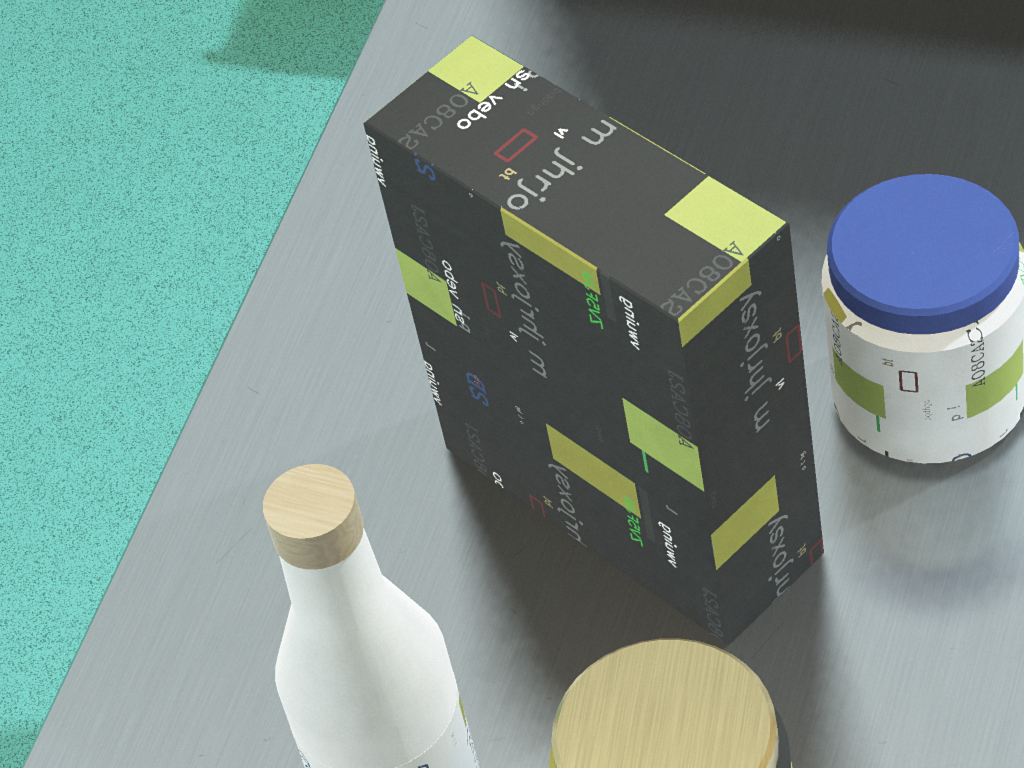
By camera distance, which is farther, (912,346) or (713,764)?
(912,346)

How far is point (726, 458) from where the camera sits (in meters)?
1.110

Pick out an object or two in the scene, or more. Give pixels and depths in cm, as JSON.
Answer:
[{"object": "jar", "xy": [925, 318], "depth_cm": 115.9}]

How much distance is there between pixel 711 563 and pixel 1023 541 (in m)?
0.138

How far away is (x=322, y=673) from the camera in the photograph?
1007mm

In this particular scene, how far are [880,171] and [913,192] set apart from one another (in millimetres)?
142

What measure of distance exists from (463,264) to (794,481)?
15.3cm

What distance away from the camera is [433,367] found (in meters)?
1.224

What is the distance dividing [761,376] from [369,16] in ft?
5.339

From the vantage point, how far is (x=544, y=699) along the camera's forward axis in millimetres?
1184

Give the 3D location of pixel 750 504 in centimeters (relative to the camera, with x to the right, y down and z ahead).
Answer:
(9.1, 4.6, 114.2)

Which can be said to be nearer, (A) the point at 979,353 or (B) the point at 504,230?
(B) the point at 504,230

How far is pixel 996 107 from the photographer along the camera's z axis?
1.352 metres

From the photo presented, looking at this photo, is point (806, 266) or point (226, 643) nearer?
point (226, 643)

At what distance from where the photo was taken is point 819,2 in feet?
4.631

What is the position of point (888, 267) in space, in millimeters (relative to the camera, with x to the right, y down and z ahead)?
(147, -45, 1173)

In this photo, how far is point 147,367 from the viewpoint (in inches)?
96.40

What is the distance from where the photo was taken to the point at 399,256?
1176 millimetres
